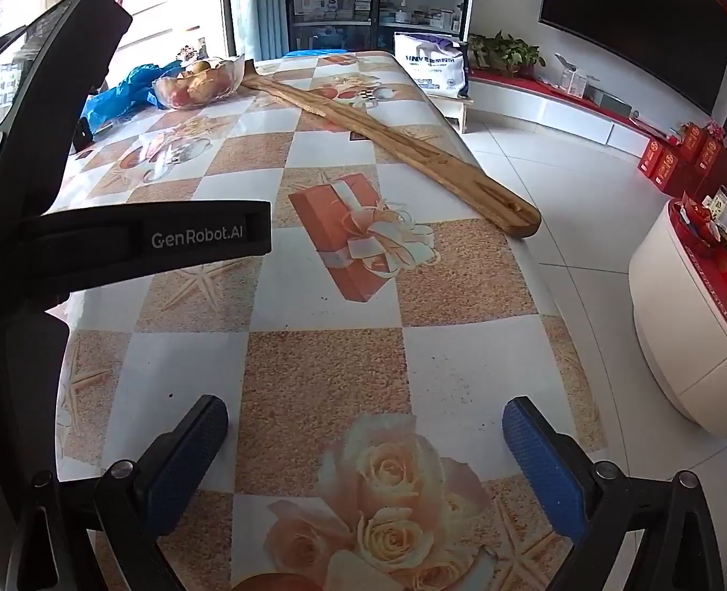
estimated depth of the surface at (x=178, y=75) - 30 cm.
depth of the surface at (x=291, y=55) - 110 cm.
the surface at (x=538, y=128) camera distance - 161 cm.
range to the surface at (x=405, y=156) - 21 cm.
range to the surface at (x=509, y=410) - 10 cm.
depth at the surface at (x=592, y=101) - 152 cm.
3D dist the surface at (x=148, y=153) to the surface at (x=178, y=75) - 14 cm.
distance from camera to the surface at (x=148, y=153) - 25 cm.
